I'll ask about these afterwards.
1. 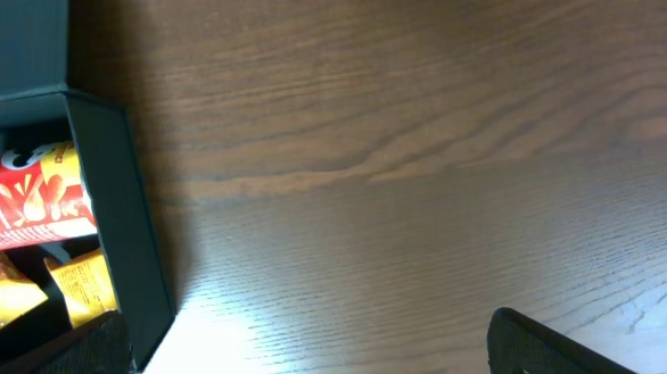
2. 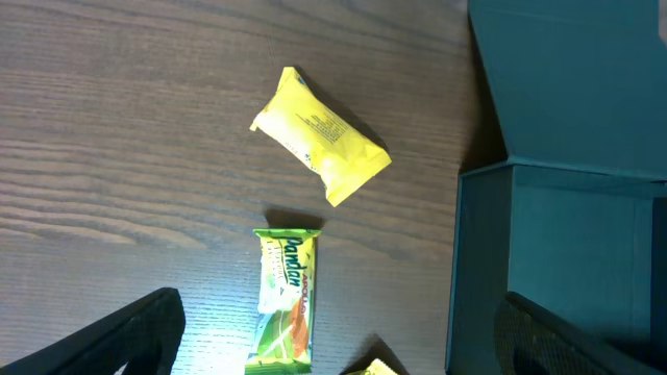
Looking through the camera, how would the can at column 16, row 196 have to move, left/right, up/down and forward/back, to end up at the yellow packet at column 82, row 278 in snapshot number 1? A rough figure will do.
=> Right: 1 inch, then down: 2 inches, then forward: 2 inches
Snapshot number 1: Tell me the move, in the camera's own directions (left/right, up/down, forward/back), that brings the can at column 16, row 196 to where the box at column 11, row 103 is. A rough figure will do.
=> Left: 0 inches, then up: 2 inches, then forward: 0 inches
